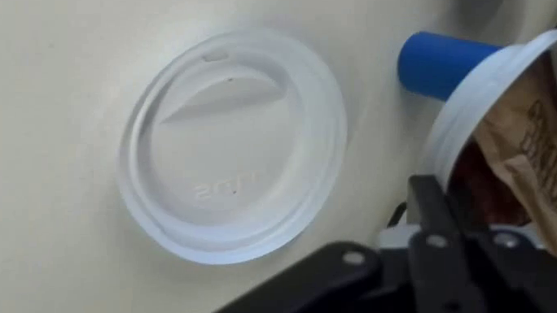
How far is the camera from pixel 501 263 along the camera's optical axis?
11.7cm

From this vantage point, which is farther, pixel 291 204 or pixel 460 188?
pixel 291 204

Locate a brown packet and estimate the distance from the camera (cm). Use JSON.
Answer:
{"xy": [540, 170], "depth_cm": 16.4}

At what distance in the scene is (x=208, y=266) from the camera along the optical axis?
10.22 inches

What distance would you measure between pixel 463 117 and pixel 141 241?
138 millimetres

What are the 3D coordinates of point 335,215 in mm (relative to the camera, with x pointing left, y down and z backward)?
(-27, 28, -285)

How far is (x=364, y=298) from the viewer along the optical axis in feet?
0.387

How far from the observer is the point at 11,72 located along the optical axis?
199 millimetres

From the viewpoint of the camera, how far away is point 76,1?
202 mm

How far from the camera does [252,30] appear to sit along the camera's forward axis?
234 millimetres

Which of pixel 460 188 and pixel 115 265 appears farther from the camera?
pixel 115 265

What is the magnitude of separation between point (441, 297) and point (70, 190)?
15.8 centimetres

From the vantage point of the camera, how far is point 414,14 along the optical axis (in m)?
0.273

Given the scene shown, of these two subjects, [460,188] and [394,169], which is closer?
[460,188]

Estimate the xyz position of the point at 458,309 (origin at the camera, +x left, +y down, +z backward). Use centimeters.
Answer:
(-2.9, 2.5, -9.6)

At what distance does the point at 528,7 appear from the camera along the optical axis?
12.31 inches

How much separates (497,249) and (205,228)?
0.147m

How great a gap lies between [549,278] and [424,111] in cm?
19.6
